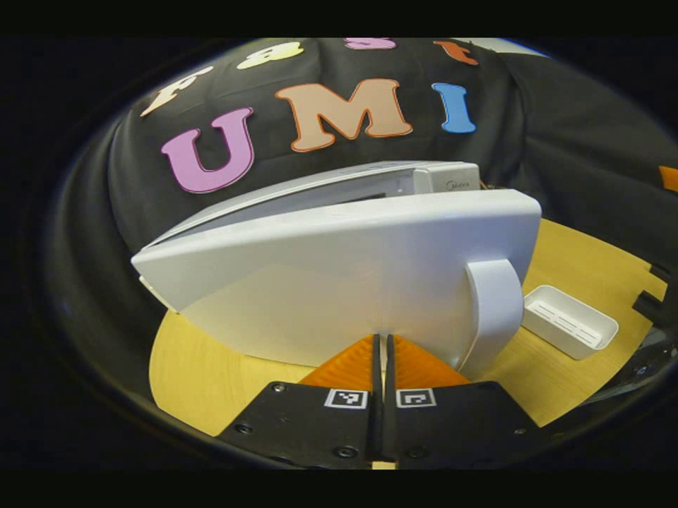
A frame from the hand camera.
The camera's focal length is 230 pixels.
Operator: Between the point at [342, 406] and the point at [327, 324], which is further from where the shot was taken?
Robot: The more distant is the point at [327, 324].
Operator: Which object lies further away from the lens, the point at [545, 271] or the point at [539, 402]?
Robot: The more distant is the point at [545, 271].
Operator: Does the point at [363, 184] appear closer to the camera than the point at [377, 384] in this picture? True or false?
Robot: false
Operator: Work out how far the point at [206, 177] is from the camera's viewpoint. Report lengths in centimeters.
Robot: Estimated at 54 centimeters.
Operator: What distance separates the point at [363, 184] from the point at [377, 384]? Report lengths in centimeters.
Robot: Just about 20 centimeters.
